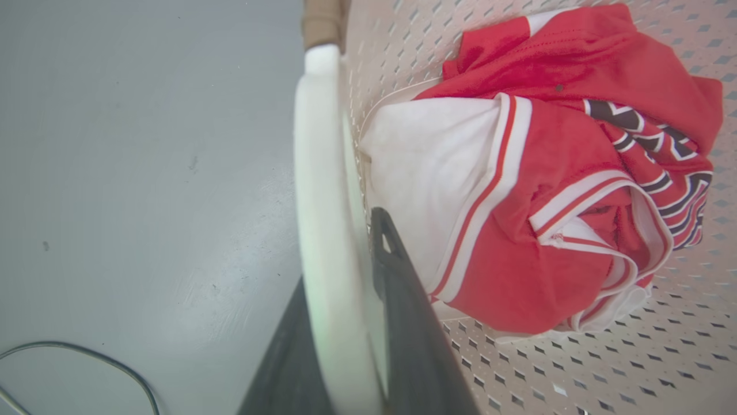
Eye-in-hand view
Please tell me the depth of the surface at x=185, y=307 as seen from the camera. 293mm.
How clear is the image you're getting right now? It's hazy and low in contrast, and the nearby rim and gripper are blurred.
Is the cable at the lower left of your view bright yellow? No, it's dark greenish-grey.
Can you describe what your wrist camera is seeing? I see red and white clothing inside a pale perforated basket on a grey floor, with dark gripper fingers at the basket's rim.
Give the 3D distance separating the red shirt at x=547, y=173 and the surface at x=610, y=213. 74mm.
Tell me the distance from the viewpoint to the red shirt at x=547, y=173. 181mm.
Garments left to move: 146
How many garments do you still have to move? I have 146 garments left to move.
